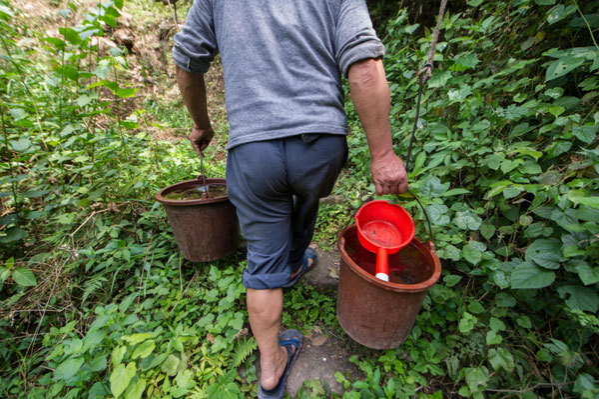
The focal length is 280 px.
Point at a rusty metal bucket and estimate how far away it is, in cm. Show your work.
Location: (379, 297)
Edge pixels: (357, 341), (414, 238)
Size in pixels = √((414 − 357)² + (341 − 238)²) = 118 px
True size ≈ 32.9 cm
Depth = focal length × true size / size in pixels = 280 × 32.9 / 118 = 78.1 cm
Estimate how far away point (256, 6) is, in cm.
65.9
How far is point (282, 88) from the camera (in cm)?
67.5
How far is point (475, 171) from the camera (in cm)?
96.7
